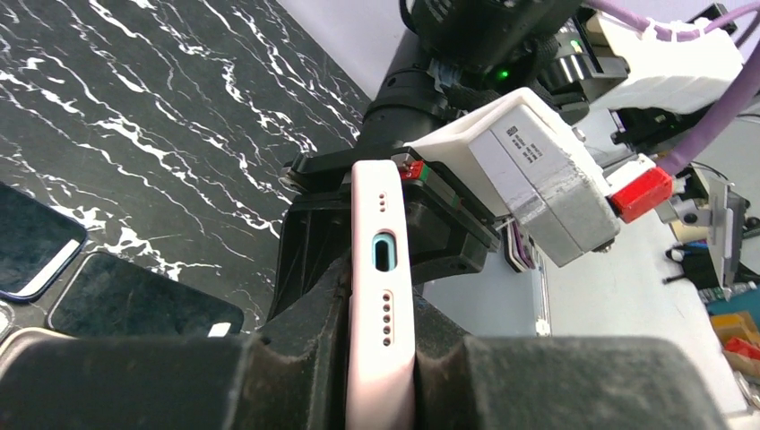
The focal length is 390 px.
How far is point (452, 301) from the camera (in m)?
0.67
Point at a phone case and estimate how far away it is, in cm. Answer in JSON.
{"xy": [381, 353], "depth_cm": 6.9}
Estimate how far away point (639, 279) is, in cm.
240.1
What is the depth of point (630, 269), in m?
2.48
